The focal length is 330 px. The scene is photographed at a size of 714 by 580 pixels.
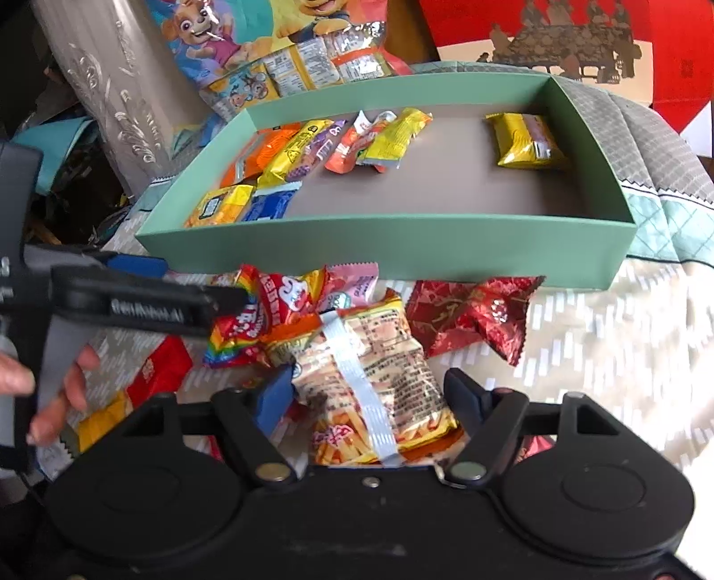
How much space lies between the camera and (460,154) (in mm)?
282

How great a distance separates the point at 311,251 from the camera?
213mm

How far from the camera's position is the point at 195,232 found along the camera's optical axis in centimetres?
22.0

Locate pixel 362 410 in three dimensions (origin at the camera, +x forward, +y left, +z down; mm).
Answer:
(121, 2, 44)

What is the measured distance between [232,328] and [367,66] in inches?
16.58

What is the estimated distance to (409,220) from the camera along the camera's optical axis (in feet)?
0.558

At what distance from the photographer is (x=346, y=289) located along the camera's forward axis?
0.209m

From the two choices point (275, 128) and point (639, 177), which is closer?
point (639, 177)

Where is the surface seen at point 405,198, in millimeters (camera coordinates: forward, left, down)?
(262, -30, -78)

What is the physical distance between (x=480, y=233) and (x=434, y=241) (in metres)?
0.026

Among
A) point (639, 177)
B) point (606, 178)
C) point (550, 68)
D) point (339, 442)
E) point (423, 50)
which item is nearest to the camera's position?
point (339, 442)

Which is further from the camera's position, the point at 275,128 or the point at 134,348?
the point at 275,128

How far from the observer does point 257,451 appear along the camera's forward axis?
0.061m

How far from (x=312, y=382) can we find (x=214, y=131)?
551 millimetres

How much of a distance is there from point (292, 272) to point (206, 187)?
0.617 ft

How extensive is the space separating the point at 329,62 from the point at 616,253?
44.0 cm

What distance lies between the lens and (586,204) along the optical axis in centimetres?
20.6

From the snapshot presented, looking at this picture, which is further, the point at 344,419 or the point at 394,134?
the point at 394,134

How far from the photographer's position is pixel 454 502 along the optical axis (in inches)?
1.88

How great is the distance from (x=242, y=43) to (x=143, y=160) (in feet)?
1.199

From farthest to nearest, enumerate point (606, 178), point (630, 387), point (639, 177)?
point (639, 177), point (606, 178), point (630, 387)

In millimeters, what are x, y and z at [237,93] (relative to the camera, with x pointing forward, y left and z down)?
(424, 208, -317)

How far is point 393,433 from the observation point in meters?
0.117
